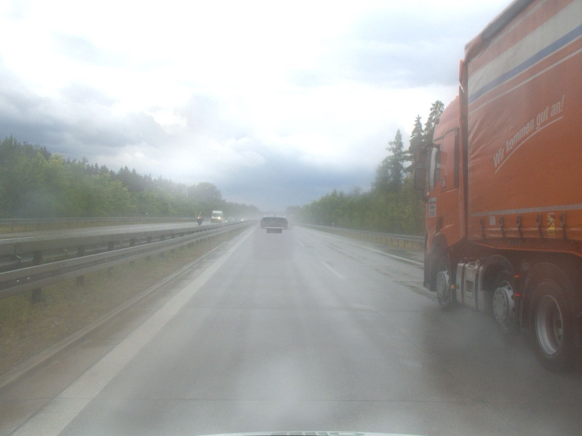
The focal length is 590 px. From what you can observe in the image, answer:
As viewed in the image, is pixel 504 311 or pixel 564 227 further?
pixel 504 311

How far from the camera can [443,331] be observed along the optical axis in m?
8.07

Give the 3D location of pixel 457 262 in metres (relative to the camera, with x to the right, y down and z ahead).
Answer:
(2.62, 0.67, 9.28)

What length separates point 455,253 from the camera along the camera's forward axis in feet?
30.1

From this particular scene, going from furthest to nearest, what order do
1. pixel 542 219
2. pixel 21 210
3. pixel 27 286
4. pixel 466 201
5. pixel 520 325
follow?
pixel 21 210 > pixel 466 201 > pixel 27 286 > pixel 520 325 > pixel 542 219

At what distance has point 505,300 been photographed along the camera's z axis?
306 inches

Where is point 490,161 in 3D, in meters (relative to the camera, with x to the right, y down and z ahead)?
(2.63, -0.71, 7.77)

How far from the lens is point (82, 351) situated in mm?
6835

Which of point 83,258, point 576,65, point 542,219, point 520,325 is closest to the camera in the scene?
point 576,65

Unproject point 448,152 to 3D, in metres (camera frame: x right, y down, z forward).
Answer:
(2.59, -1.03, 9.66)

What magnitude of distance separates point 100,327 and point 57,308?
27.7 inches

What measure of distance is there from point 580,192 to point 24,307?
7147 millimetres

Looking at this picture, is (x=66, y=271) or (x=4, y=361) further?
(x=66, y=271)

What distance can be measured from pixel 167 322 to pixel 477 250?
4.53m

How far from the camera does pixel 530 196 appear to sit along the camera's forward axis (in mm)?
6548

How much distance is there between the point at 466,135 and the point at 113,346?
19.1 ft

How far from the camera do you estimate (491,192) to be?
7.74 metres

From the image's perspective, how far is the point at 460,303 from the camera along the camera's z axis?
8887 millimetres

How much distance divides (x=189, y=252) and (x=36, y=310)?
13.8m

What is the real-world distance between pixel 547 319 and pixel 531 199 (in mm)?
1253

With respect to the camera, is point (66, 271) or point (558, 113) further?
point (66, 271)

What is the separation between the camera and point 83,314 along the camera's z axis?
8776mm

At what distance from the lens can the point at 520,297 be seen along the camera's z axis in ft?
23.1
